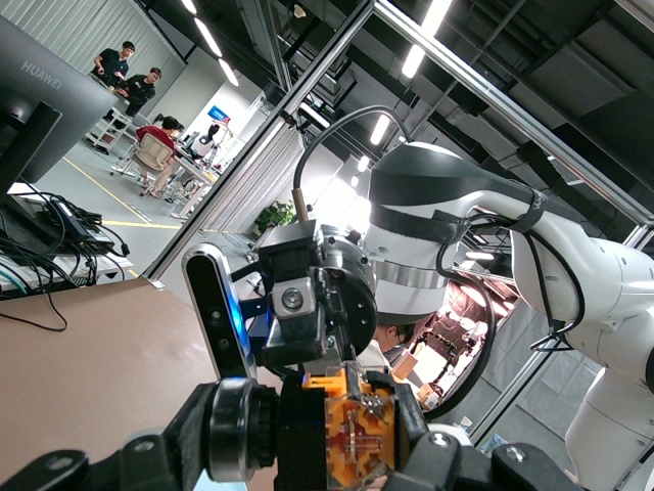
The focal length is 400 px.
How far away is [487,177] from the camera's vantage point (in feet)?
1.26

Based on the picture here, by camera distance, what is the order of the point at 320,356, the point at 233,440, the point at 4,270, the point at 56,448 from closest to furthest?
the point at 233,440 → the point at 320,356 → the point at 56,448 → the point at 4,270

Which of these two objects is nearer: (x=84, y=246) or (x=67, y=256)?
(x=67, y=256)

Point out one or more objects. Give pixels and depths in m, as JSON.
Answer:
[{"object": "orange switch", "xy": [355, 435], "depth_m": 0.130}]

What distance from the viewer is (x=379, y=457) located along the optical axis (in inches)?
5.08

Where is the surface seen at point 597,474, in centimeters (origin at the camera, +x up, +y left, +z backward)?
(-32.6, -38.9, -57.2)

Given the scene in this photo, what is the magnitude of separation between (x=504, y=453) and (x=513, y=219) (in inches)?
14.38

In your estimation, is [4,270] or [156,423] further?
[4,270]

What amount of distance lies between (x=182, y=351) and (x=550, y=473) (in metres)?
1.08

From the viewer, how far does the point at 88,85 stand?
0.88 m

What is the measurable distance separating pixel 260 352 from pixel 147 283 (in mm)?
1221

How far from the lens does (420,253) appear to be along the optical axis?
1.246 ft

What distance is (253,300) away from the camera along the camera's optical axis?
0.21 meters

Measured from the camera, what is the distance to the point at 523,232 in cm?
43.5

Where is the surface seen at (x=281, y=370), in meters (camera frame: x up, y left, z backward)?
(-0.054, 0.022, -0.177)

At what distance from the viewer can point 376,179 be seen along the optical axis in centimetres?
38.0

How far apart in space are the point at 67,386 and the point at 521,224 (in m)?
0.74

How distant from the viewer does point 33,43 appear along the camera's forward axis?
2.369 feet
